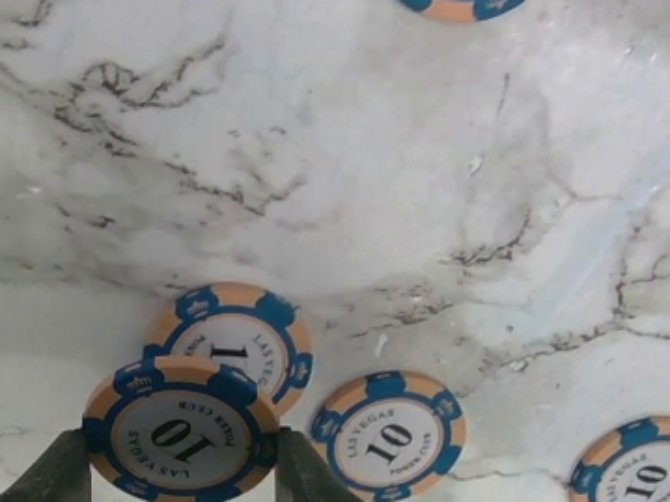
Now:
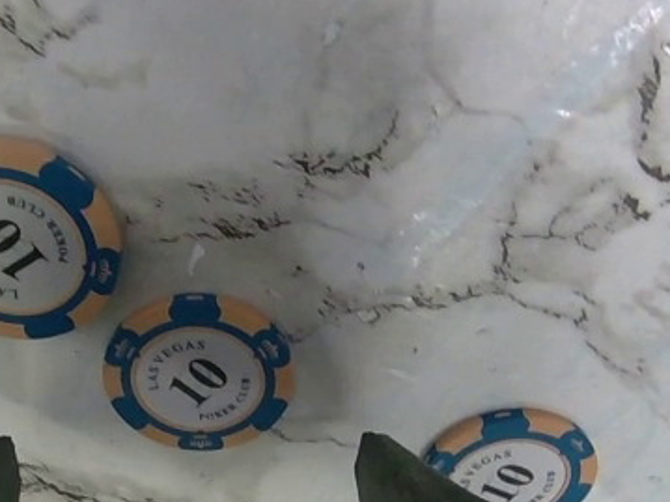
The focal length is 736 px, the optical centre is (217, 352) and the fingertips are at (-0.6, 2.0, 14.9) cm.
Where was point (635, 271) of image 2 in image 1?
out of view
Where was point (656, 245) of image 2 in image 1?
out of view
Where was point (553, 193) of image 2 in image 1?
[652, 246]
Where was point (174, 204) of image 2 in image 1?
[363, 306]
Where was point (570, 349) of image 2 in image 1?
out of view
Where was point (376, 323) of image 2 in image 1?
[525, 370]
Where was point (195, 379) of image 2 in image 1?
[387, 442]
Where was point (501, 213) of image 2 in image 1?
[613, 268]
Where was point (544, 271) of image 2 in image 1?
[652, 305]
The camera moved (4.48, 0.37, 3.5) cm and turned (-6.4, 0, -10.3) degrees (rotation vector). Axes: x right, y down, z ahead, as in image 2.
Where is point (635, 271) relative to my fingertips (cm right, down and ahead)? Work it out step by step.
Same point in image 1: out of view, so can't triangulate
Depth ≈ 13.8 cm
Right of the camera = (x - centre x) · depth / focal length = (635 - 217) · 13.8 / 736 = 7.8 cm
Down from the camera = (y - centre y) · depth / focal length = (271 - 352) · 13.8 / 736 = -1.5 cm
From the fingertips = (right, down, depth) - fingertips = (7.8, -1.5, 13.8) - (-0.6, 2.0, 14.9) = (8.4, -3.5, -1.1) cm
If I closed now, would that point be between the fingertips? no
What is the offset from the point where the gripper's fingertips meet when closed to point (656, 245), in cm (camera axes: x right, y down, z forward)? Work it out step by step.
Same point in image 1: out of view, so can't triangulate
Depth ≈ 13.5 cm
Right of the camera = (x - centre x) · depth / focal length = (656 - 217) · 13.5 / 736 = 8.1 cm
Down from the camera = (y - centre y) · depth / focal length = (245 - 352) · 13.5 / 736 = -2.0 cm
From the fingertips = (right, down, depth) - fingertips = (8.1, -2.0, 13.5) - (-0.6, 2.0, 14.9) = (8.7, -4.0, -1.4) cm
If I closed now, would that point be between the fingertips? no
